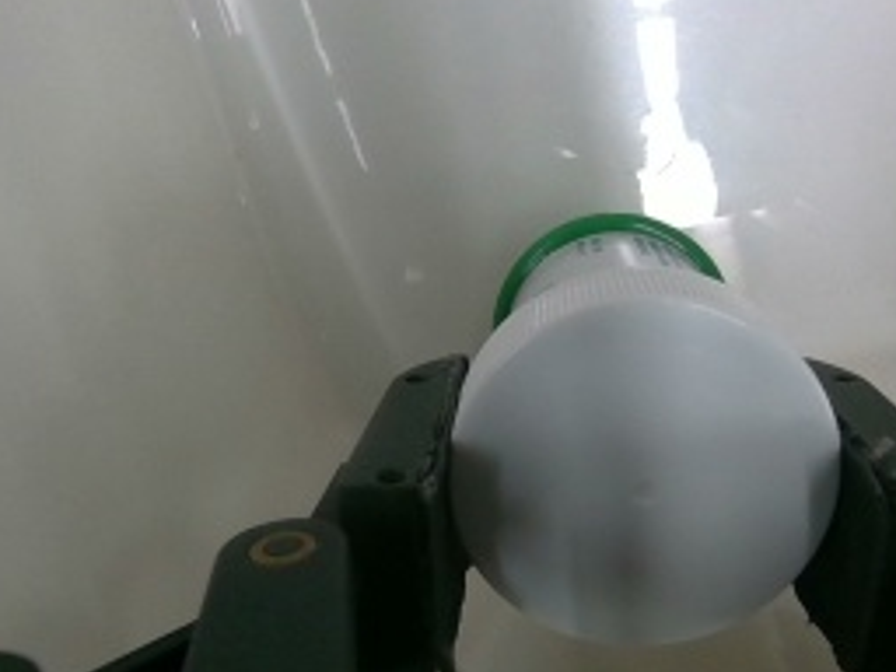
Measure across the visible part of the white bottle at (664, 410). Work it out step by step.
Physical size ≈ 4.1 cm
Opposite edges: (483, 574), (764, 322)
Apparent size = √((764 - 483)² + (574 - 322)²) = 377 px
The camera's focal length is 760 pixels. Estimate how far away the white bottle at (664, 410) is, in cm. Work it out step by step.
Depth = focal length · physical size / apparent size = 760 · 4.1 / 377 = 8.3 cm
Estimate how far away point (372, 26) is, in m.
0.13
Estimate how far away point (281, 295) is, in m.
0.15
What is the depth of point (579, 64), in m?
0.14
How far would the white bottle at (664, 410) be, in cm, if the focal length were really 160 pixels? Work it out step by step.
Depth = focal length · physical size / apparent size = 160 · 4.1 / 377 = 1.7 cm
